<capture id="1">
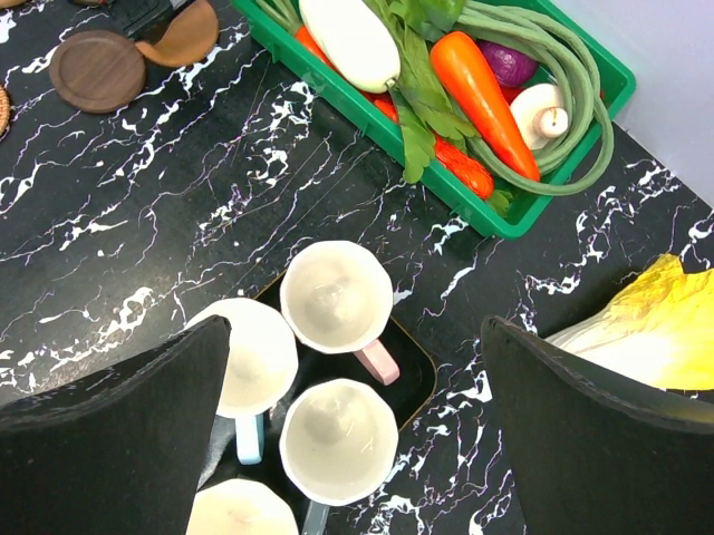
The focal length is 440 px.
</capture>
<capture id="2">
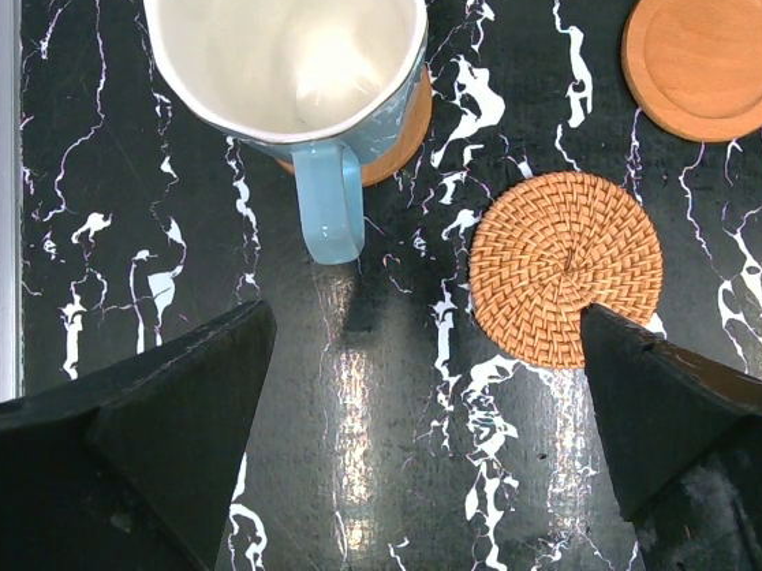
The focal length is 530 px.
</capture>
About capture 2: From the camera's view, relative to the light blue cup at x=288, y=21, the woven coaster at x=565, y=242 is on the right.
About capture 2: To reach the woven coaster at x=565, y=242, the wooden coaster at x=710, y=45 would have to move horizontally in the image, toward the left.
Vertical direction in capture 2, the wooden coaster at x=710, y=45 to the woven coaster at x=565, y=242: down.
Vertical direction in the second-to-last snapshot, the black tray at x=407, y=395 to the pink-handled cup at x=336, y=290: up.
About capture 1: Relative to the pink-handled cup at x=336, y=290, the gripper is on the right.
